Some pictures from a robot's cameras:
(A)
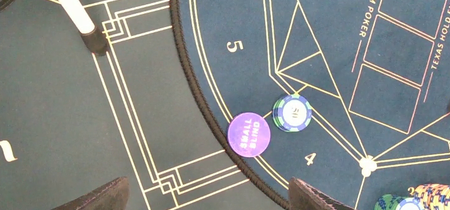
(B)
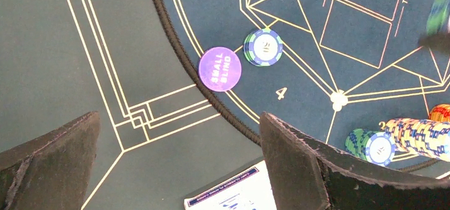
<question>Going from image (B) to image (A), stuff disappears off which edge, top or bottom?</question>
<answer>Bottom</answer>
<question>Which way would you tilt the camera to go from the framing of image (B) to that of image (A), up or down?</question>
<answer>Up</answer>
